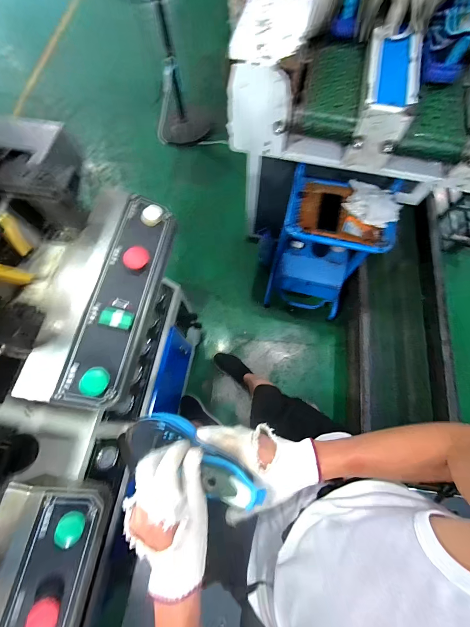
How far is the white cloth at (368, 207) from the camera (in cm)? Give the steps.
Opposite edges: (345, 199), (399, 215)
Actual size ≈ 19.8 cm
Size in pixels = √((399 − 345)² + (215 − 199)²) = 56 px
Focal length ≈ 260 px
Depth = focal length × actual size / size in pixels = 260 × 19.8 / 56 = 91.9 cm
